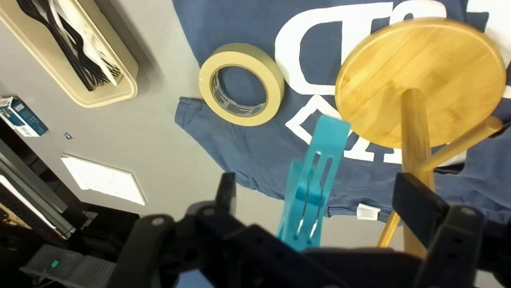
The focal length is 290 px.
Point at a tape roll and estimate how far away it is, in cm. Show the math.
Pixel: (242, 55)
Opposite edges: (212, 54), (273, 115)
Span in the image = √((273 - 212)² + (115 - 54)²) = 86 px
Physical span ≈ 11.1 cm
Depth = focal length · physical span / span in the image = 290 · 11.1 / 86 = 37.4 cm
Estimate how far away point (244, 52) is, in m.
0.347
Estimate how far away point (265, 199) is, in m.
0.600
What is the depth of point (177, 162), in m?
0.608
